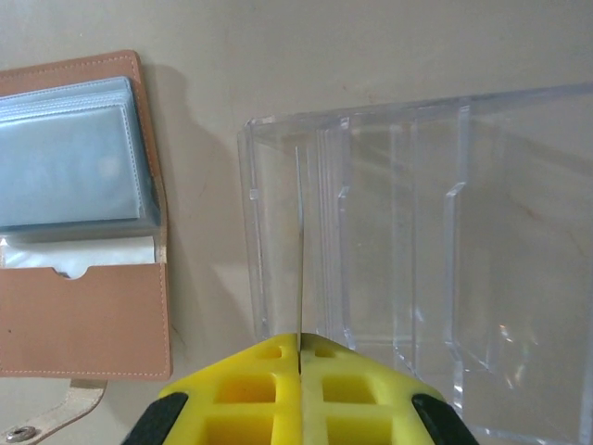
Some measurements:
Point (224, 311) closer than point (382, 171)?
no

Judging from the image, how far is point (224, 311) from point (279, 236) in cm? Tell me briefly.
Best guess: 5.0 cm.

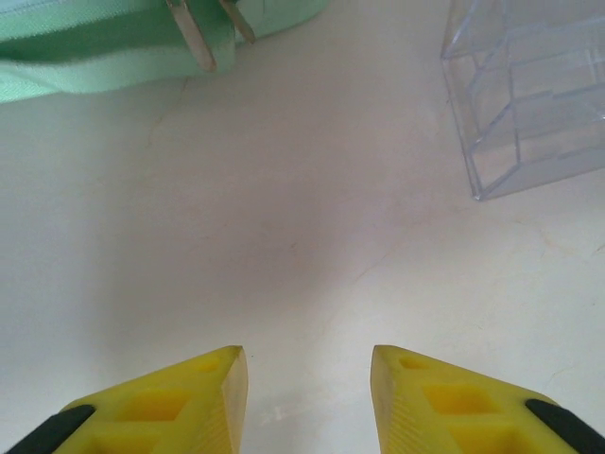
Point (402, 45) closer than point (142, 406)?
no

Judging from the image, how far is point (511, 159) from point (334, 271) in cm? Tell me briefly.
Best guess: 13.9 cm.

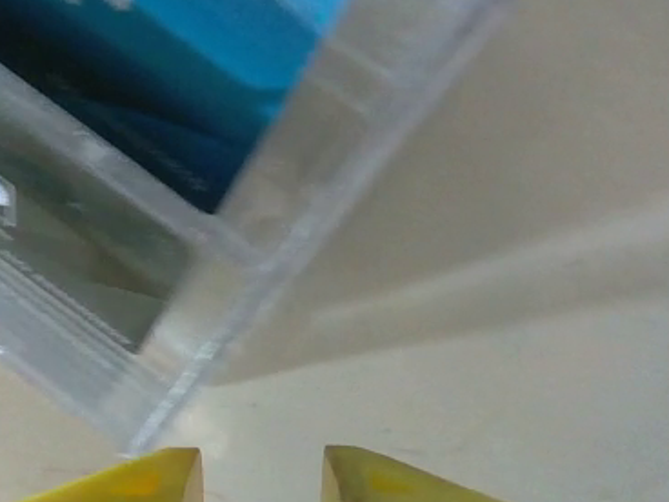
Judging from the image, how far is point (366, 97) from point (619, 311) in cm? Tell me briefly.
Best guess: 5.6 cm.

